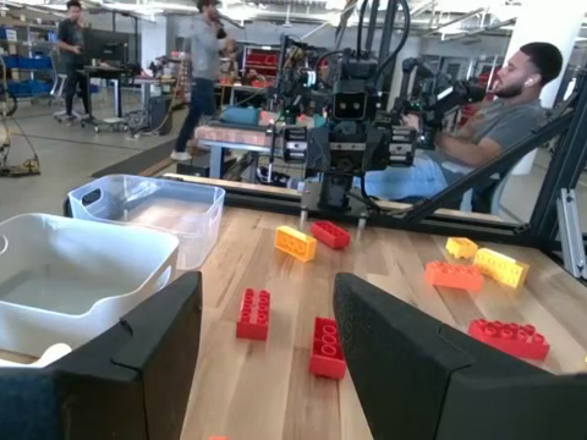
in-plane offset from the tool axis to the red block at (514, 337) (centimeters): right: 26.8 and down: 18.9
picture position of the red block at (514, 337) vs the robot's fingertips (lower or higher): lower
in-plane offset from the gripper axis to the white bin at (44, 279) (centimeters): left: 23.9 and down: 16.3
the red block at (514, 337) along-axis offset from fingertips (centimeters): 23.9
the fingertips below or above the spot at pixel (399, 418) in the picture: above
